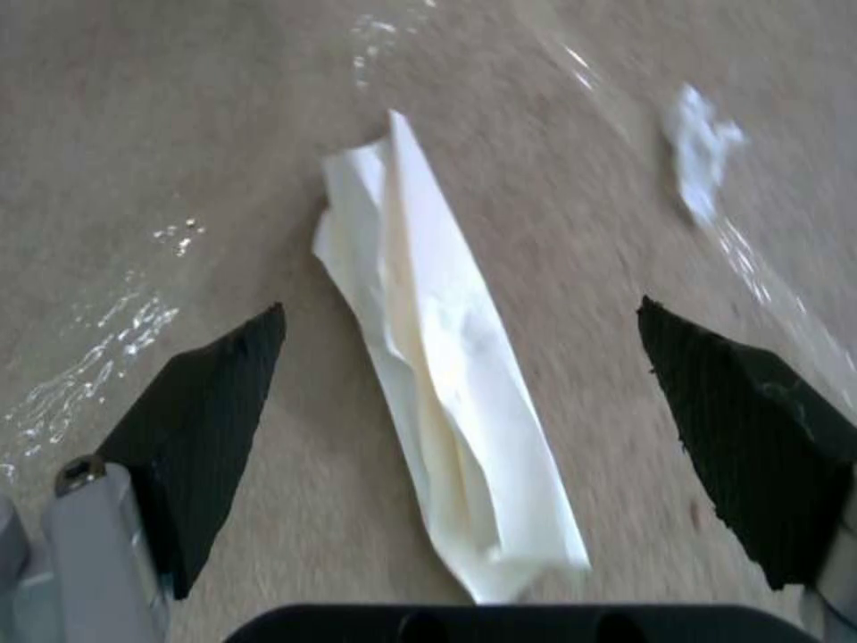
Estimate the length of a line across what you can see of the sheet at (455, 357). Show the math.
Real span ≈ 8.3 cm
Endpoints: (381, 388), (507, 337)
Apparent span = √((507 − 381)² + (388 − 337)²) = 136 px
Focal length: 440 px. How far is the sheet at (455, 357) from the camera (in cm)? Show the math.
Distance = focal length × real span ÷ apparent span = 440 × 8.3 ÷ 136 = 26.9 cm
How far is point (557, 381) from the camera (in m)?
0.321
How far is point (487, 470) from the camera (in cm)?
24.7
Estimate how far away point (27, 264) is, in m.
0.230
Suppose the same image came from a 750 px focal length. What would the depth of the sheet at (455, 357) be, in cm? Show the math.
Distance = focal length × real span ÷ apparent span = 750 × 8.3 ÷ 136 = 45.8 cm
